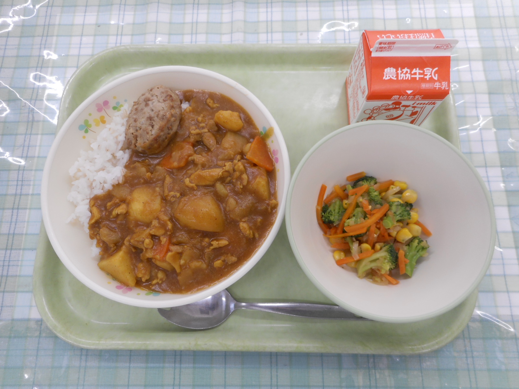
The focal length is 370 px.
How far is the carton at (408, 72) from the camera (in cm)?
29.7
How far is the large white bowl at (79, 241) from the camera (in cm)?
30.0
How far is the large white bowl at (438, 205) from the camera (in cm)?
28.5
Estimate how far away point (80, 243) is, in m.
0.27
